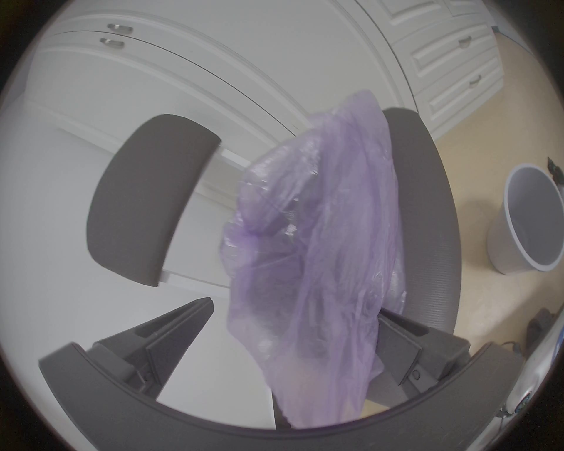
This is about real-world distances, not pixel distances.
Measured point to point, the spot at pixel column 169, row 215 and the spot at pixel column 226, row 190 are 327 mm apart.
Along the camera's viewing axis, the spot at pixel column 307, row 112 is 366 mm out.
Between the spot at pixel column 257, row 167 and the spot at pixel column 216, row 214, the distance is 673 mm.
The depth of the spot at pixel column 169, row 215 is 264 mm.
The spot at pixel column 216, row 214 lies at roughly 789 mm from the camera.
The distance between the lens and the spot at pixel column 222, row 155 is 361 mm.
